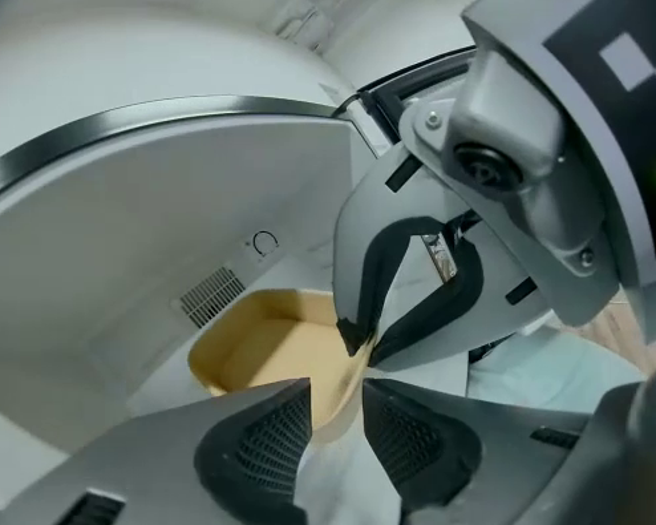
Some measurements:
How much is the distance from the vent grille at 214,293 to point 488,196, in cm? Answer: approx. 30.2 cm
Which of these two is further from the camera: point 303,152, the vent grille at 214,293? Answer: the vent grille at 214,293
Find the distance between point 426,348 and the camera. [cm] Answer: approx. 10.4 cm
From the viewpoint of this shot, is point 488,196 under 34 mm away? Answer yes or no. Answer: no
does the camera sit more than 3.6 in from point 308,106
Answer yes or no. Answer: yes
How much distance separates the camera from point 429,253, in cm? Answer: approx. 26.4 cm
